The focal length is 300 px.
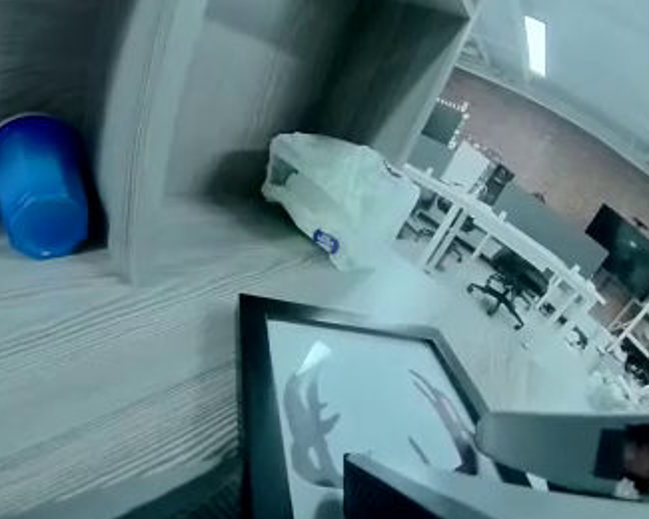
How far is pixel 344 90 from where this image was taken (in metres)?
0.340

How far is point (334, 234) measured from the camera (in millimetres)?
264

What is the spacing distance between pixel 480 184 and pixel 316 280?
2397 millimetres

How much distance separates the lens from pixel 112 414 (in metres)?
0.088

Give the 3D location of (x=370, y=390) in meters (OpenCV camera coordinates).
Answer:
(0.024, 0.066, 0.143)

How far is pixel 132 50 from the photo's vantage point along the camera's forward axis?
0.391 ft

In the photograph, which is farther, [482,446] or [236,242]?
[236,242]

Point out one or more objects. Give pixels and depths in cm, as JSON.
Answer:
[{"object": "white bag", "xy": [340, 194], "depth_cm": 26.0}, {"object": "blue cup", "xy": [38, 188], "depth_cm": 11.9}, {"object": "upright divider", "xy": [170, 70], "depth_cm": 10.9}]

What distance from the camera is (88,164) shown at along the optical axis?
0.562ft

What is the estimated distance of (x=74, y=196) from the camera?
0.440 feet

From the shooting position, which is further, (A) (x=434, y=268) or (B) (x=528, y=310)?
(B) (x=528, y=310)

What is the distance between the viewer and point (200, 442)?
9.6 centimetres

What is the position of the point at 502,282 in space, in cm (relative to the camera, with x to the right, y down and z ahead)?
(183.8, 18.7, 294.0)

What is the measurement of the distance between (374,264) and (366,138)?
0.461 ft

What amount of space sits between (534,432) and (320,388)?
0.321 feet

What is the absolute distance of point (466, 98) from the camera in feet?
14.747

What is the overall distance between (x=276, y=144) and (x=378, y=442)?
27.0cm

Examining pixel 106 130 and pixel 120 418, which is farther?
pixel 106 130
